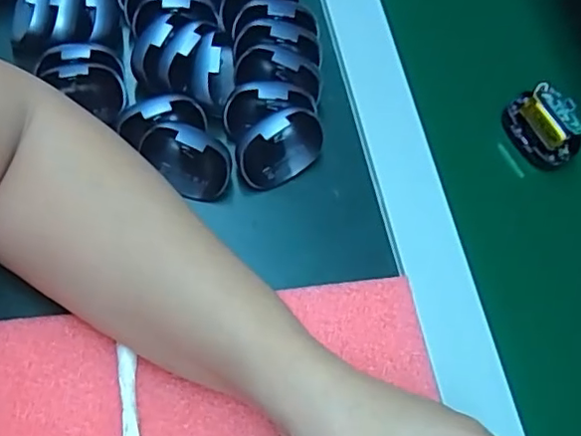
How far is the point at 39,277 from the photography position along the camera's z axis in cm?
29.7

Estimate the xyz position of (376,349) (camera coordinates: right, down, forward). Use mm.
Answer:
(47, 75, 330)

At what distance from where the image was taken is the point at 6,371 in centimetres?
29.3

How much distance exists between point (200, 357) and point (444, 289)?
0.539ft

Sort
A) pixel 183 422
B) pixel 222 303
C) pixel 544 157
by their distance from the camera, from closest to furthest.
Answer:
pixel 222 303 < pixel 183 422 < pixel 544 157

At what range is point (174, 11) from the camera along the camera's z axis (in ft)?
1.285

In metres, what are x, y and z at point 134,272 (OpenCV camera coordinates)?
(-0.075, 0.026, 0.272)

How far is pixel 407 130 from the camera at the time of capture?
41.3 cm

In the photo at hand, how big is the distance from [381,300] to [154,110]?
0.578 ft

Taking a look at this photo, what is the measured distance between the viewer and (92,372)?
0.301 m

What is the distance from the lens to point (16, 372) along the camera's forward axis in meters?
0.294

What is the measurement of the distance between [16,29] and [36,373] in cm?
23.5

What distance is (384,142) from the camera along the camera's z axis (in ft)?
1.340

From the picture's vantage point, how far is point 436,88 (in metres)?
0.854

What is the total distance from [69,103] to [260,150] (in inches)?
4.75

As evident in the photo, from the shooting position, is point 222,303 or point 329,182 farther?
point 329,182

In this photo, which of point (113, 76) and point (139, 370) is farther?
point (113, 76)

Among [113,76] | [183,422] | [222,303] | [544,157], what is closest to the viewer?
[222,303]

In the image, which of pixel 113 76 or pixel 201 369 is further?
pixel 113 76

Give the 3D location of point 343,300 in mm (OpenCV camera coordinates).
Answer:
(30, 48, 339)

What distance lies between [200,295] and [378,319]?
0.116 metres

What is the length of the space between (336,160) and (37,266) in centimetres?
20.4

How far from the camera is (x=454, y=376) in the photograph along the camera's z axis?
336 mm
